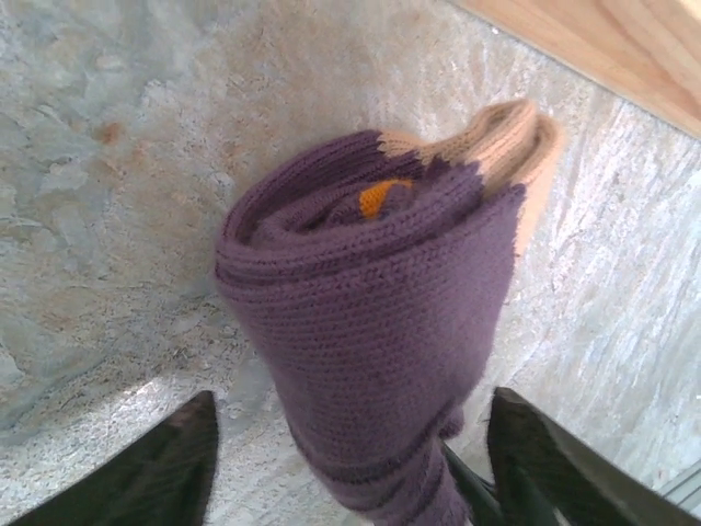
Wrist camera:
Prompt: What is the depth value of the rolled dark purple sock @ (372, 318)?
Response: Approx. 7.3 cm.

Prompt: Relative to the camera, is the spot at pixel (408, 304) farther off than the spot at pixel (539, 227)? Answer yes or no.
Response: No.

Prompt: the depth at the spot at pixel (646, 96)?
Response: Approx. 19.0 cm.

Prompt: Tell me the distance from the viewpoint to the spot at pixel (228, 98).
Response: Approx. 10.1 cm.

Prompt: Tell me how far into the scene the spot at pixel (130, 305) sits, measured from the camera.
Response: Approx. 10.0 cm.

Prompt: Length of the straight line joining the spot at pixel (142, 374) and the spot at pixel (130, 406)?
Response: Approx. 0.9 cm.

